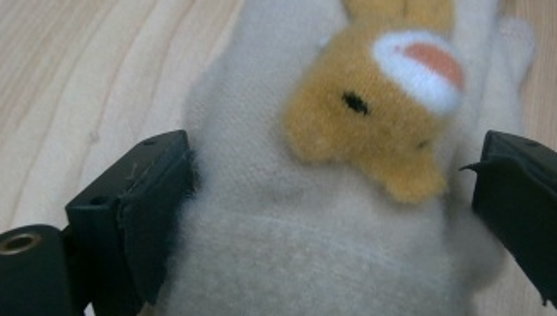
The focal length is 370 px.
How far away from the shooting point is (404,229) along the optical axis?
7.2 cm

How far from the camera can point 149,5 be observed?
0.492 feet

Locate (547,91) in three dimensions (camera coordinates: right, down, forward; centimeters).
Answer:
(10.3, -2.5, 13.3)

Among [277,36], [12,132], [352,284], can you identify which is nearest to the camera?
[352,284]

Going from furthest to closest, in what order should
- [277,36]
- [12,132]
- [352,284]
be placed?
[12,132], [277,36], [352,284]

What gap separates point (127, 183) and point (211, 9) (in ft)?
0.325

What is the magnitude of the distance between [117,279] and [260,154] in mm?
35

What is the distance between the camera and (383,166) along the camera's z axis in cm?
7.2

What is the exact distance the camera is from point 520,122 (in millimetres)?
101

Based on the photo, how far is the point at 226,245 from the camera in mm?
72

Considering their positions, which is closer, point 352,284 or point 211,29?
point 352,284

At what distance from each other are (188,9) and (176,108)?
4.5cm

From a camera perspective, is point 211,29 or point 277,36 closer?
point 277,36

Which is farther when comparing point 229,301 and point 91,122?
point 91,122

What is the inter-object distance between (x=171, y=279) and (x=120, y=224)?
0.017m

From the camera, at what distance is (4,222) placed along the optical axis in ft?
0.388

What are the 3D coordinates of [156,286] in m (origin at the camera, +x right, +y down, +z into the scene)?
(-0.024, 0.026, 0.077)

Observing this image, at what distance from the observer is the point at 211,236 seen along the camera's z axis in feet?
0.244

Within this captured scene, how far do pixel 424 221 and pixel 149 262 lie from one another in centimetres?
5.6

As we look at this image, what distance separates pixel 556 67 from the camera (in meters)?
0.137

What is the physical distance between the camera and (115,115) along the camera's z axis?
0.132 m

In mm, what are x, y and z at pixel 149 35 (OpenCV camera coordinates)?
(-48, -47, 145)

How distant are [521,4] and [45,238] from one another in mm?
183
